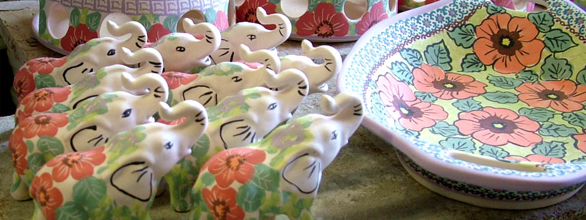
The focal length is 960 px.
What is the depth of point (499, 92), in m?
0.918
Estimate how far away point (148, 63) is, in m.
0.697
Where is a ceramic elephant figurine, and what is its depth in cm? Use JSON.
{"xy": [81, 127], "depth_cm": 64.6}
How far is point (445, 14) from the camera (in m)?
0.961
